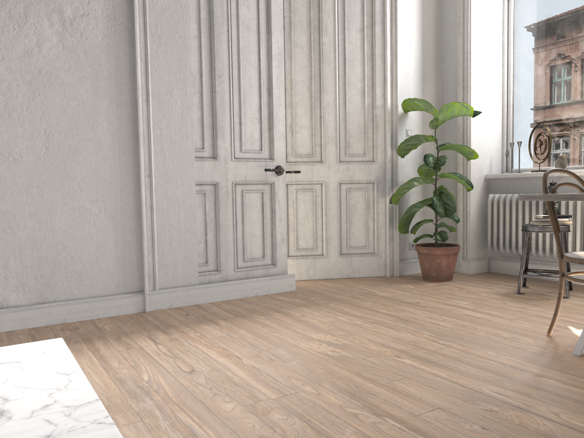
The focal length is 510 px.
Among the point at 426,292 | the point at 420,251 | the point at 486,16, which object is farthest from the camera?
the point at 486,16

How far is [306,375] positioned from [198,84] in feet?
7.78

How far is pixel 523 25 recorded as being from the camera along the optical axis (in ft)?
15.6

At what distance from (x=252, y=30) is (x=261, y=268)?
187cm

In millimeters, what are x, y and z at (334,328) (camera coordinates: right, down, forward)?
(251, 624, 2993)

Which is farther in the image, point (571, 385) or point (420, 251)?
point (420, 251)

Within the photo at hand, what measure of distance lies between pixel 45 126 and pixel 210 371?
1930 mm

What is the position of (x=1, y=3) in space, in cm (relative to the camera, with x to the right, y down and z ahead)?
(-173, -131, 301)

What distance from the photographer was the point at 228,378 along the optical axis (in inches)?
87.4

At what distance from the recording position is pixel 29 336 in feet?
9.67

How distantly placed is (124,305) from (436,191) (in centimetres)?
278

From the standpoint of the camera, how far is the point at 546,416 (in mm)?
1804

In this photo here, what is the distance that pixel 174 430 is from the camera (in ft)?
5.74

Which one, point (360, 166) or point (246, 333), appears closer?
point (246, 333)

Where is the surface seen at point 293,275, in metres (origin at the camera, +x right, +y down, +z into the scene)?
(0.01, 0.43, 4.15)

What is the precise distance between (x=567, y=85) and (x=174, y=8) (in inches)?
133

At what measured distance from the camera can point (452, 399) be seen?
1.96 meters

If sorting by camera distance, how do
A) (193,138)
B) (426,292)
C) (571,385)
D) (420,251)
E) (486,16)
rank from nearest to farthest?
(571,385) < (193,138) < (426,292) < (420,251) < (486,16)

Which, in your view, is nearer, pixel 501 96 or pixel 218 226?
pixel 218 226

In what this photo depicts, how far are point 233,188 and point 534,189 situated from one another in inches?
105

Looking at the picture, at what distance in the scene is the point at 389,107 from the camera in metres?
4.65

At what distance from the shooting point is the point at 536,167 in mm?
4722

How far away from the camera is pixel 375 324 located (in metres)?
3.08
